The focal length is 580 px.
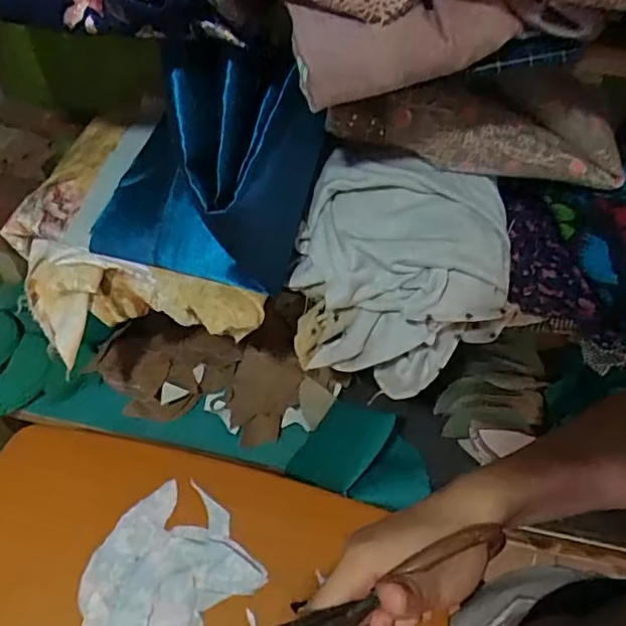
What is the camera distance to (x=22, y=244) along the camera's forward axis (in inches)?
21.45

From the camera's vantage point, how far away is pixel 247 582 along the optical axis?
1.709 feet

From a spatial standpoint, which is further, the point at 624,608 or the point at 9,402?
the point at 9,402

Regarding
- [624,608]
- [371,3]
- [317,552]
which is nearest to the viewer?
[624,608]

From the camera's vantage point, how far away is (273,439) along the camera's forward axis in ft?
2.371

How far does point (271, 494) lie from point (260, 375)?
24.1 centimetres

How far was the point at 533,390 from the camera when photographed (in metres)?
0.705

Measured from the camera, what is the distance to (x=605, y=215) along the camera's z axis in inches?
19.35

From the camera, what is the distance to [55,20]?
0.373 metres

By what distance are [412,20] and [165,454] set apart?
461 mm

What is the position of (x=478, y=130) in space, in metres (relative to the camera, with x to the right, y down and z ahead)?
(0.134, -0.147, 0.465)

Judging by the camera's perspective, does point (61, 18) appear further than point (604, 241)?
No

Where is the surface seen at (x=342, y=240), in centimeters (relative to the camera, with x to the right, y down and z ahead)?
(2.5, -6.2, 48.7)

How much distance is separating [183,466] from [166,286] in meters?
0.194

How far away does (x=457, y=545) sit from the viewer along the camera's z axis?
286 millimetres

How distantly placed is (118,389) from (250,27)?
0.505 metres

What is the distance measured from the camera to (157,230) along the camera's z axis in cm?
50.5

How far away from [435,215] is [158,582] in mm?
403

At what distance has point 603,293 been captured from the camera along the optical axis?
0.470 metres

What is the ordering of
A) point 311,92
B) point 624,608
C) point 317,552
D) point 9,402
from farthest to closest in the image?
point 9,402, point 317,552, point 311,92, point 624,608

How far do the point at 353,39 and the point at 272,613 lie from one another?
0.463 meters

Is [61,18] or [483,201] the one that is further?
[483,201]

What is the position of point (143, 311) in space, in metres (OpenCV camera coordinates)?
(-0.171, -0.002, 0.580)
